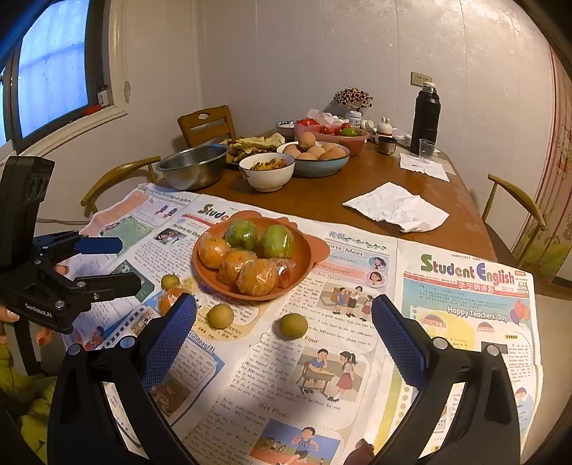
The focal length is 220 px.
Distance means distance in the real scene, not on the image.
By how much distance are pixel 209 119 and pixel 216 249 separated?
1215 mm

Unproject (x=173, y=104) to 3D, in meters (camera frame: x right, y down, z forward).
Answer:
(-0.672, -0.803, 1.049)

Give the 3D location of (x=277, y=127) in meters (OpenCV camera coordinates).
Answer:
(-0.021, -0.423, 0.782)

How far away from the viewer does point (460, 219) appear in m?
0.34

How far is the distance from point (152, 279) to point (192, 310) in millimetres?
204

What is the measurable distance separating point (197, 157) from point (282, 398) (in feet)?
1.92

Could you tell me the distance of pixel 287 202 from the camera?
403 mm

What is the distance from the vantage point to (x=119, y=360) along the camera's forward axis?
0.05 meters

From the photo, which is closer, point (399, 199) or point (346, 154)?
point (399, 199)

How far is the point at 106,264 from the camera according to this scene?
28.0cm

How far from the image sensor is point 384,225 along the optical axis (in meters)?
0.34

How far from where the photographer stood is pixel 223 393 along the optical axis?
0.15 metres

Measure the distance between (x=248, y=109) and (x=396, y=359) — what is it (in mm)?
1431

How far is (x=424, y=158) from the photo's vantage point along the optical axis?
61.4 cm

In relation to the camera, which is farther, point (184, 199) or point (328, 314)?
point (184, 199)

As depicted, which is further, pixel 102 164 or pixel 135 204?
pixel 102 164

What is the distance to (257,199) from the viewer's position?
0.42 metres
